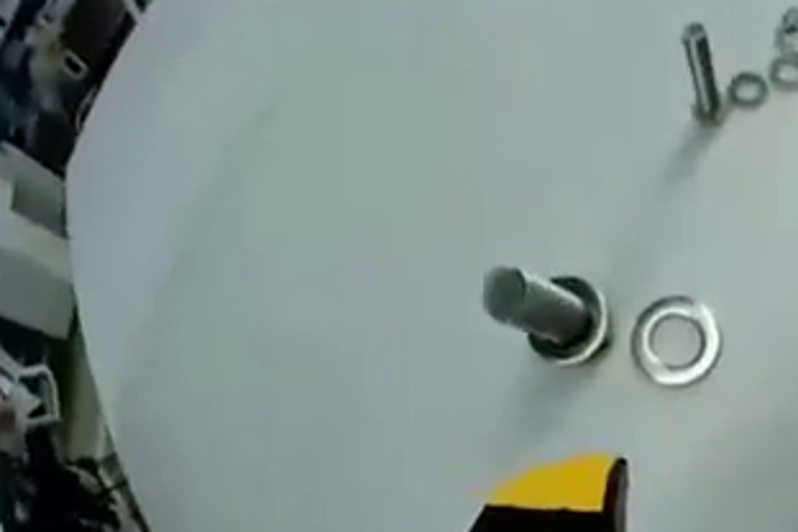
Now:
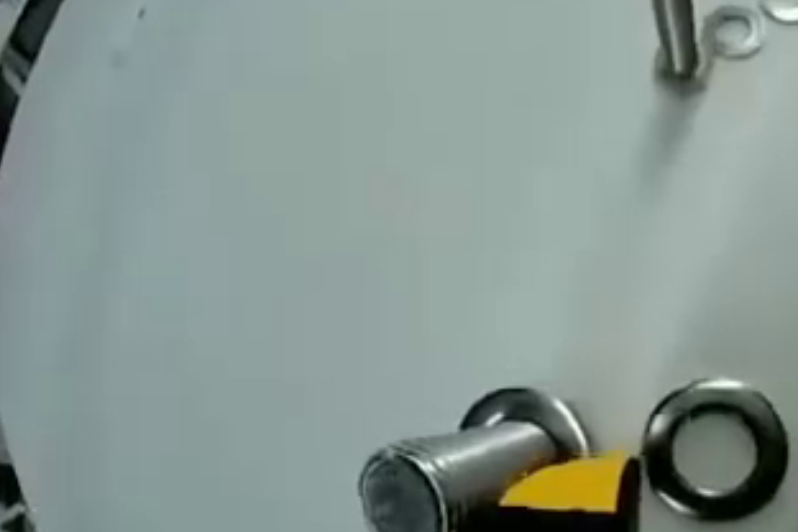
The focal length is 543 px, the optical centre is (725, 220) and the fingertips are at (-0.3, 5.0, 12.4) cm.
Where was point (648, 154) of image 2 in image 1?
[671, 172]
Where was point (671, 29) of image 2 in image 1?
[701, 86]
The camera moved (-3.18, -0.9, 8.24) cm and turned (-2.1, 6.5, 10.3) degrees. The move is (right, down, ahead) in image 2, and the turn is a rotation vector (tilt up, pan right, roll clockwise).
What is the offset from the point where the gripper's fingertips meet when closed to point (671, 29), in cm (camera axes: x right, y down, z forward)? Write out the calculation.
Match in image 1: (701, 86)
Lens distortion: small
Without the rotation = (701, 86) rotated by (2.1, -6.5, -10.3) degrees = (612, 75)
Parallax in x = 612 - 671 = -59 px
Pixels from centre = 612 - 725 = -113 px
Depth = (focal length * move right - pixels from centre * move ahead) / parallax = (543 * (-3.18) - (-113) * 8.24) / (-59) = (-1726.74 - (-931.12)) / (-59) = -795.62 / (-59) = 13.5 cm
Right of the camera: about -1.4 cm
Down from the camera: about -5.0 cm
Offset = (right, down, depth) - fingertips = (-1.4, -5.0, 13.5) - (-0.3, 5.0, 12.4) = (-1.1, -10.0, 1.1) cm
If I closed now, would that point be between the fingertips? no
